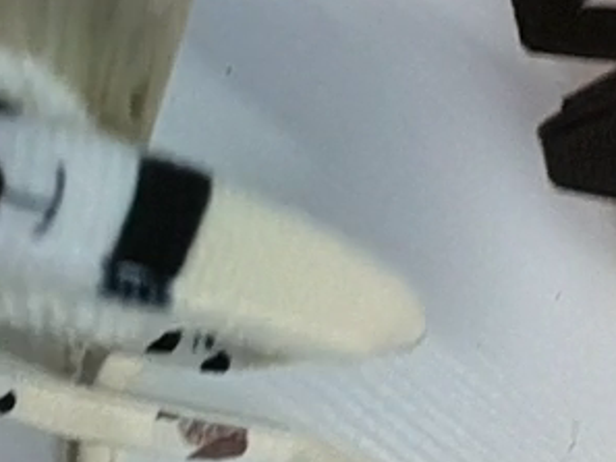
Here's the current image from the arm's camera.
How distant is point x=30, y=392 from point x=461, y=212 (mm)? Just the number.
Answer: 150
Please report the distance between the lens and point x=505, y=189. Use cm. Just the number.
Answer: 24.3
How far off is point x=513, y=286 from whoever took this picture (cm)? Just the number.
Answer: 22.9
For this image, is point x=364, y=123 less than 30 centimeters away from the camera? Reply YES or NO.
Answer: YES
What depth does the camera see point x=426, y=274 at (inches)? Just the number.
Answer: 8.6
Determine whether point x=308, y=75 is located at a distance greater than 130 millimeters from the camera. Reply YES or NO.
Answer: YES
